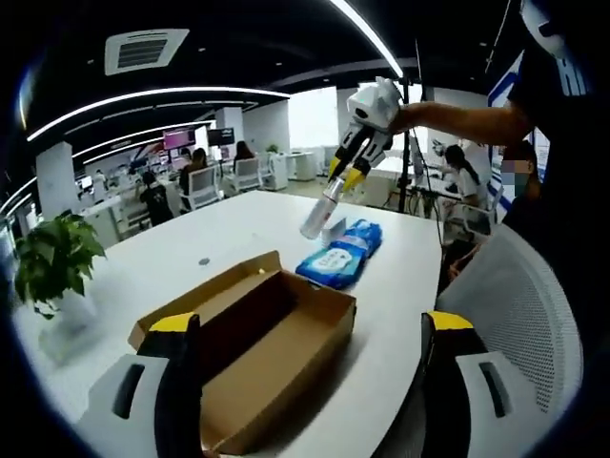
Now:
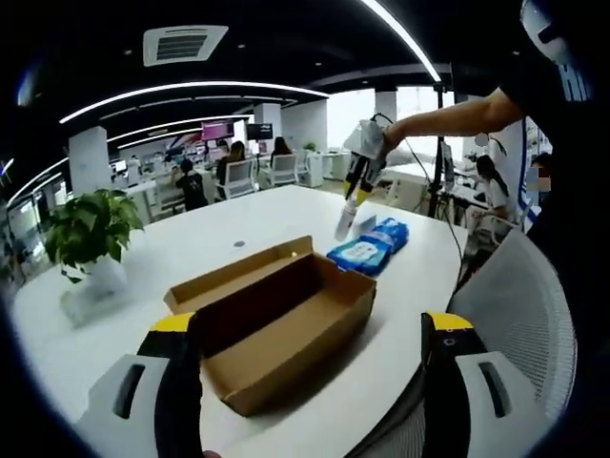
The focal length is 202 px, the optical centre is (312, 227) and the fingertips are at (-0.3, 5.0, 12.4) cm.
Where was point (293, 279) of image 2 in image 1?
[263, 299]
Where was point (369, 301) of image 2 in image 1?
[350, 319]
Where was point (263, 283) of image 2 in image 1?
[233, 309]
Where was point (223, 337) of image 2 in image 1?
[200, 373]
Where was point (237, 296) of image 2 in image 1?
[207, 326]
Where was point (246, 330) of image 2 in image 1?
[222, 362]
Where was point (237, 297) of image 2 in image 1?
[208, 326]
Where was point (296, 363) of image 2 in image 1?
[285, 397]
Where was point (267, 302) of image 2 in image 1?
[239, 330]
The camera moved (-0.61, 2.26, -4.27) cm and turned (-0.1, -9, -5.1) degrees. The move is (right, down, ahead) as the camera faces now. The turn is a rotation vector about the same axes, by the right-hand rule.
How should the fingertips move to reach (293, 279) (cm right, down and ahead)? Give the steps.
Same point in image 1: (263, 299)
Lens distortion: too large to triangulate
Depth ≈ 38.5 cm
Right of the camera ≈ -3.7 cm
Down from the camera ≈ 10.1 cm
Offset = (right, down, depth) − fingertips = (-3.7, 10.1, 38.5) − (-0.3, 5.0, 12.4) = (-3.4, 5.1, 26.1) cm
Between the fingers? no
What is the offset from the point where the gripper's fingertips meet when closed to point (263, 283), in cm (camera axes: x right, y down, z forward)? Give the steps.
Same point in image 1: (233, 309)
Lens distortion: too large to triangulate
Depth ≈ 33.7 cm
Right of the camera ≈ -8.5 cm
Down from the camera ≈ 9.9 cm
Offset = (right, down, depth) − fingertips = (-8.5, 9.9, 33.7) − (-0.3, 5.0, 12.4) = (-8.2, 4.9, 21.3) cm
Between the fingers? no
